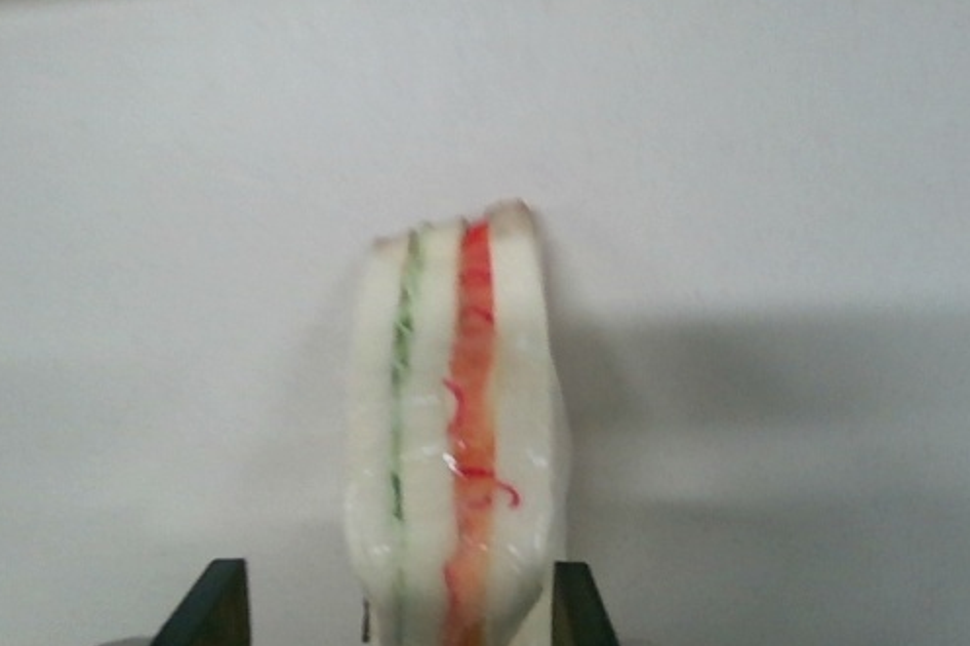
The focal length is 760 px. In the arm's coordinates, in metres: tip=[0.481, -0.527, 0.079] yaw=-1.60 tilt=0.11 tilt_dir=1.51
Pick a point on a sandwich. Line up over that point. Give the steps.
Sandwich: pixel (455, 494)
Where the gripper would land: (404, 590)
Error right in the image ≈ 0.011 m
Error up in the image ≈ 0.022 m
Image right, in the arm's axes = (cos(yaw), sin(yaw)) = (cos(-1.60), sin(-1.60)) = (-0.029, -1.000)
Image up, in the arm's axes = (-sin(yaw), cos(yaw)) = (1.000, -0.029)
Move = error right * image right + error up * image up = 0.011 * (-0.029, -1.000) + 0.022 * (1.000, -0.029) = (0.022, -0.012) m
New position = tip + move = (0.481, -0.527) + (0.022, -0.012) = (0.503, -0.539) m
Distance to move = sqrt(0.022^2 + (-0.012)^2) = 0.025 m
Already lined up (within 0.02 m)? 0.025 >= 0.02, so no
